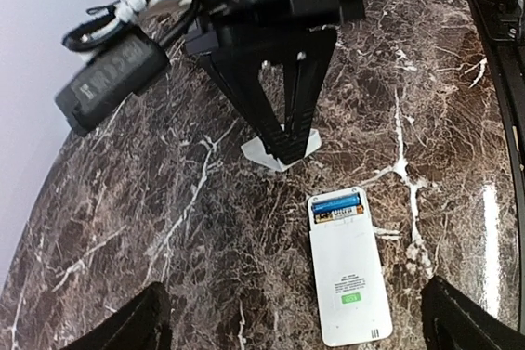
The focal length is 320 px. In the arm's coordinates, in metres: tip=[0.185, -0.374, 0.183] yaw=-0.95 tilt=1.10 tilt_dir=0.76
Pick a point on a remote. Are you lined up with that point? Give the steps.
Remote: pixel (348, 284)
Where the gripper would land if it went straight down: (352, 322)
Error right in the image ≈ -0.001 m
Error up in the image ≈ 0.031 m
Image right, in the arm's axes = (cos(yaw), sin(yaw)) = (cos(-0.95), sin(-0.95)) = (0.582, -0.813)
Image up, in the arm's axes = (-sin(yaw), cos(yaw)) = (0.813, 0.582)
Move = error right × image right + error up × image up = -0.001 × (0.582, -0.813) + 0.031 × (0.813, 0.582) = (0.025, 0.019) m
New position = tip + move = (0.185, -0.374) + (0.025, 0.019) = (0.210, -0.355) m
Length of the move = √(0.025² + 0.019²) = 0.031 m
Lined up (within 0.02 m)? 0.031 ≥ 0.02, so no
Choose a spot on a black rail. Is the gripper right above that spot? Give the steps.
Black rail: pixel (520, 122)
Where the gripper would land if it went straight down: (352, 322)
Error right in the image ≈ 0.199 m
Error up in the image ≈ 0.159 m
Image right, in the arm's axes = (cos(yaw), sin(yaw)) = (cos(-0.95), sin(-0.95)) = (0.582, -0.813)
Image up, in the arm's axes = (-sin(yaw), cos(yaw)) = (0.813, 0.582)
Move = error right × image right + error up × image up = 0.199 × (0.582, -0.813) + 0.159 × (0.813, 0.582) = (0.245, -0.069) m
New position = tip + move = (0.185, -0.374) + (0.245, -0.069) = (0.430, -0.443) m
Length of the move = √(0.245² + (-0.069)²) = 0.255 m
Lined up (within 0.02 m)? 0.255 ≥ 0.02, so no
